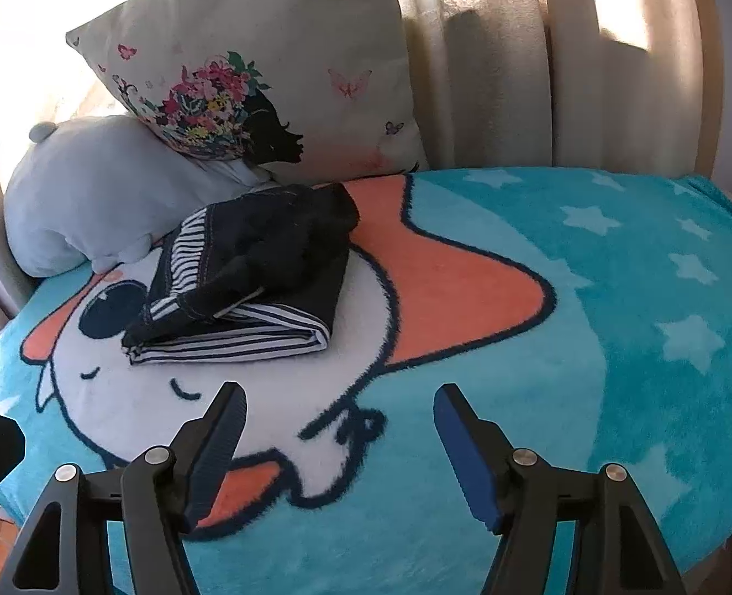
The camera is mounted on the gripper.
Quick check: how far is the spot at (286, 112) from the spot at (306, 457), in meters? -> About 0.292 m.
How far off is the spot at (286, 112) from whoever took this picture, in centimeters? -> Maybe 28.5 cm.
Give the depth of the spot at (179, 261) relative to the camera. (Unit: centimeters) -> 22.3 cm or so.
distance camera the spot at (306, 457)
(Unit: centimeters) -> Its depth is about 15.7 cm.
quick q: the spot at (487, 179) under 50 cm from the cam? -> yes
